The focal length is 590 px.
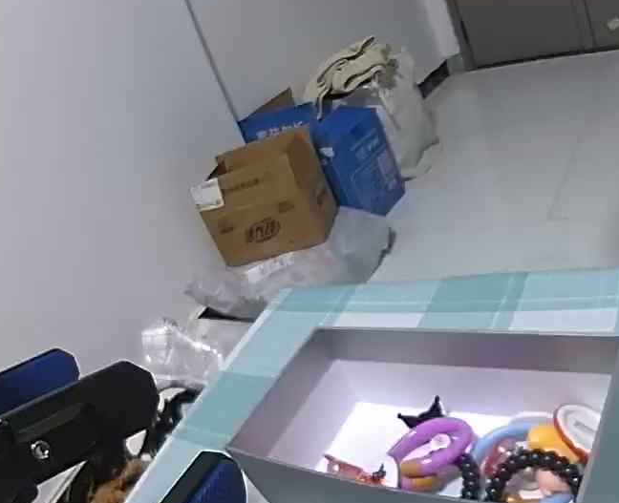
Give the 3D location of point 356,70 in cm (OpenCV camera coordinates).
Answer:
(10.9, -48.8, 154.4)

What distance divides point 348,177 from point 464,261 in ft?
1.301

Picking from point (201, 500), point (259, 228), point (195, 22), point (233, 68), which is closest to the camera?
point (201, 500)

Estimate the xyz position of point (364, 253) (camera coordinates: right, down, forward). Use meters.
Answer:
(0.125, 0.005, 1.338)

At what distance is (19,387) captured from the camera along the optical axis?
0.205 meters

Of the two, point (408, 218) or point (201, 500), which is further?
point (408, 218)

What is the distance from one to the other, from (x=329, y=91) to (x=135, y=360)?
85.7 cm

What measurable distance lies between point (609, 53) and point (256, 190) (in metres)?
1.734

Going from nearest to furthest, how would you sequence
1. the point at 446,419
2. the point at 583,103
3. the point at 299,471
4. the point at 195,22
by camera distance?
the point at 299,471, the point at 446,419, the point at 195,22, the point at 583,103

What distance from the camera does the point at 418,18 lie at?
2.442 meters

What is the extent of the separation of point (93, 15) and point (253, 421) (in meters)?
1.171

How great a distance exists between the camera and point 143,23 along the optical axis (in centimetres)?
130.2

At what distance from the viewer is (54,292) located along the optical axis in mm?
1122

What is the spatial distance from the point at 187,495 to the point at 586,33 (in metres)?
2.622

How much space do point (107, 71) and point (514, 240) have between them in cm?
99.2

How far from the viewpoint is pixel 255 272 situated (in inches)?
52.29

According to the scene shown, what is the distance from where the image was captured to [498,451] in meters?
0.263

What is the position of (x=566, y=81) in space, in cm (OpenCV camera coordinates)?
(93.6, -66.1, 200.7)

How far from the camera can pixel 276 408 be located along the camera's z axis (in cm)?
31.7

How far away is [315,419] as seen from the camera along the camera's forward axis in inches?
13.37

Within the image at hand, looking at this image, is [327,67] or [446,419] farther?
[327,67]

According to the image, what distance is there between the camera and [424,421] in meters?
0.309

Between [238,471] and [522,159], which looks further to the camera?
[522,159]
